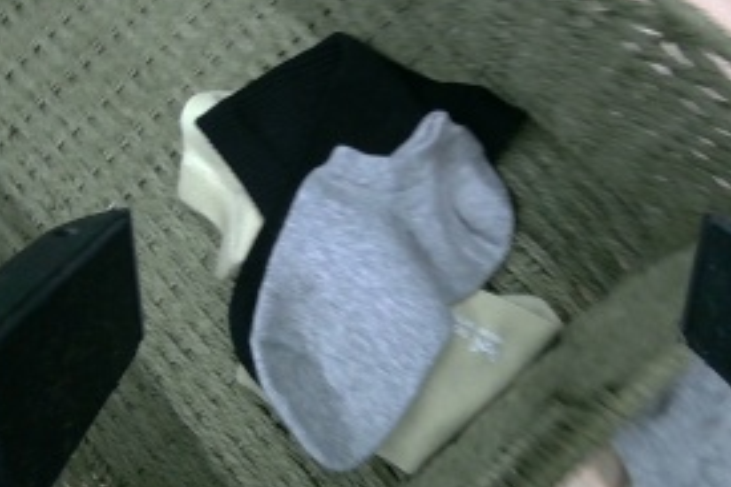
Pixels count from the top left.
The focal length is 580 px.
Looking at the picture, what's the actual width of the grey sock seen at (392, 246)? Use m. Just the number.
0.073

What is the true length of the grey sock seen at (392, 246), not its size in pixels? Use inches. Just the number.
5.2

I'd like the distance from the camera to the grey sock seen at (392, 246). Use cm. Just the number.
21.7

